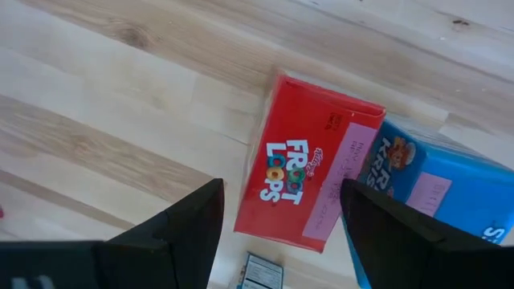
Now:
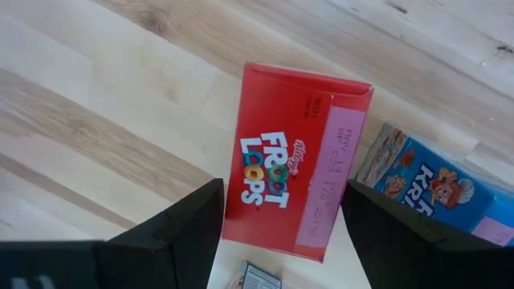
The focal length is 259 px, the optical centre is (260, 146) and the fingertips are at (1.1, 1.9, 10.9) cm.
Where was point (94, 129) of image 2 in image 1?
[92, 142]
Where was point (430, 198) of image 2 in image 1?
[388, 165]
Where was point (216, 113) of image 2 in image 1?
[203, 116]
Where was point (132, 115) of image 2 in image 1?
[125, 125]
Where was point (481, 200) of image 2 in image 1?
[419, 158]
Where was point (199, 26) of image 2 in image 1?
[177, 36]
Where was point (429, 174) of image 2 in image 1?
[387, 144]
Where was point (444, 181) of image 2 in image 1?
[398, 148]
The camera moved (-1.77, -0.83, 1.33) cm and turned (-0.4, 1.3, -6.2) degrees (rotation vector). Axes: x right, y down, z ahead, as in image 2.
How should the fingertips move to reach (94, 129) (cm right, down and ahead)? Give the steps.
Match in image 1: (92, 142)
Lens distortion: small
Corrected for the turn = (92, 142) rotated by (0.4, -1.3, 6.2) degrees = (85, 121)
Shift in x = 85 − 94 = -9 px, too small to triangulate
Depth ≈ 23.9 cm
Right of the camera ≈ -15.5 cm
Down from the camera ≈ -1.6 cm
From the fingertips = (right, down, depth) − fingertips = (-15.5, -1.6, 23.9) − (1.1, 1.9, 10.9) = (-16.6, -3.5, 13.0) cm
Between the fingers? no
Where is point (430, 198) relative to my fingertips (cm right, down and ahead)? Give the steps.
Match in image 1: (388, 165)
Lens distortion: small
Corrected for the turn = (388, 165) rotated by (0.4, -1.3, 6.2) degrees = (378, 176)
Shift in x = 378 − 430 = -52 px
Pixels from centre = 378 − 260 = 118 px
Depth = (focal length × move right − pixels from centre × move ahead) ÷ shift = (259 × (-1.77) − 118 × 1.33) ÷ (-52) = (-458.43 − 156.94) ÷ (-52) = -615.37 ÷ (-52) = 11.8 cm
Right of the camera = (x − centre x) × depth ÷ focal length = (430 − 260) × 11.8 ÷ 259 = 7.7 cm
Down from the camera = (y − centre y) × depth ÷ focal length = (198 − 146) × 11.8 ÷ 259 = 2.4 cm
From the fingertips = (right, down, depth) − fingertips = (7.7, 2.4, 11.8) − (1.1, 1.9, 10.9) = (6.6, 0.5, 0.9) cm
Between the fingers? no
